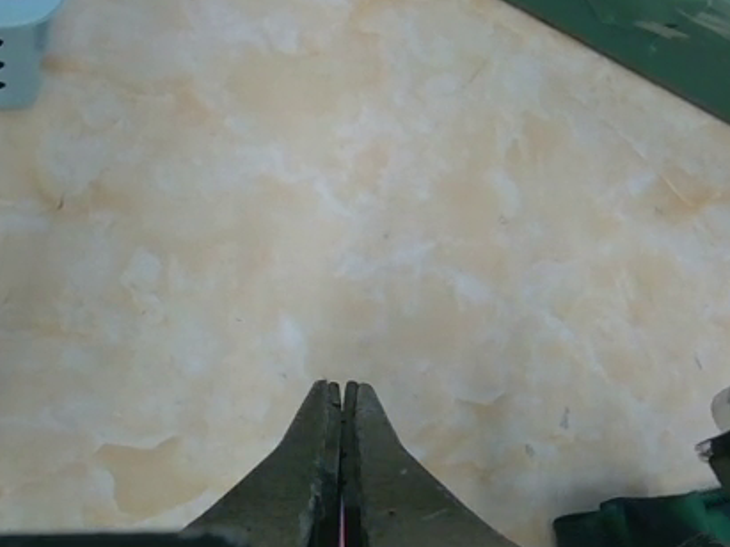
<question>Check which of point (681, 464) and point (267, 320) is farther from the camera.</question>
<answer>point (681, 464)</answer>
<question>Depth estimate for point (297, 13), please. (Unit: centimeters)</question>
<answer>36.1 centimeters</answer>
<question>How far into the scene is point (242, 528), counting from the camera? (Unit: centimeters)</question>
<answer>7.8 centimeters</answer>
<question>Hey, which is nearer the camera, point (4, 293) or point (384, 347)?</question>
<answer>point (4, 293)</answer>
<question>Along the viewing direction, how far away is point (349, 356)? (Unit: centimeters)</question>
<answer>32.3 centimeters</answer>
<question>need distance point (681, 464) to point (267, 320)
(Unit: centimeters)</question>
<answer>21.7 centimeters</answer>
